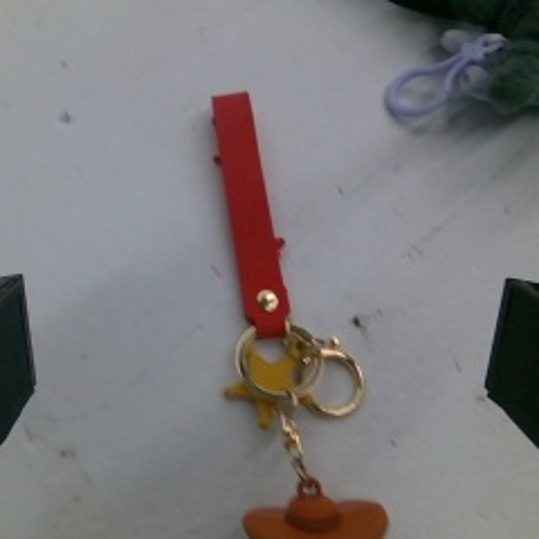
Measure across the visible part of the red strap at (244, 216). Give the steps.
Actual size ≈ 1.5 cm
Endpoints: (231, 219), (268, 213)
Size in pixels = √((268 - 231)² + (219 - 213)²) = 37 px
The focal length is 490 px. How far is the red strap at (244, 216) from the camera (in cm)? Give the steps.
Distance from the camera = focal length · actual size / size in pixels = 490 · 1.5 / 37 = 19.9 cm
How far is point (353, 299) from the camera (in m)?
0.189
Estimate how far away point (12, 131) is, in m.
0.218
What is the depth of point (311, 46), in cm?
24.3
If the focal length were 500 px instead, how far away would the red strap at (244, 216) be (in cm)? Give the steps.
Distance from the camera = focal length · actual size / size in pixels = 500 · 1.5 / 37 = 20.3 cm
